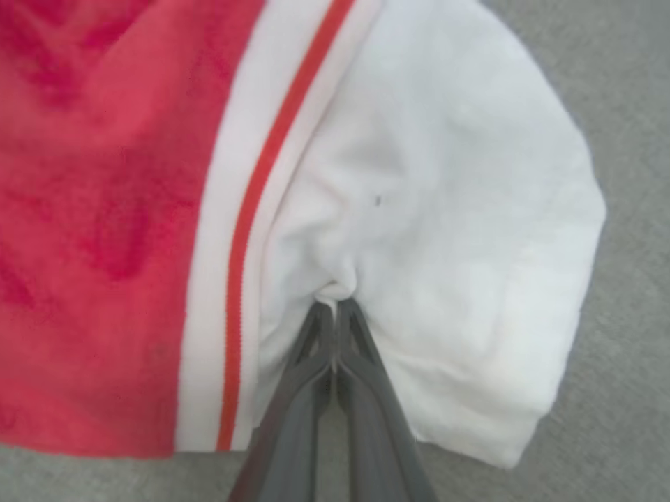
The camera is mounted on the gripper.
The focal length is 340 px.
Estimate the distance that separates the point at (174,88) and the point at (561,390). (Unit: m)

Approximately 0.140 m.

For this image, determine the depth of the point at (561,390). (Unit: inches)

4.0 in, roughly.

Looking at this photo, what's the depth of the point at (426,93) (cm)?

It's 9.3 cm away.

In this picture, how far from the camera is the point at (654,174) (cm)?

That's 11.7 cm.

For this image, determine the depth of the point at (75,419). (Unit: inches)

Somewhere near 3.4 in.

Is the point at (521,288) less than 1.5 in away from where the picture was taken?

nope

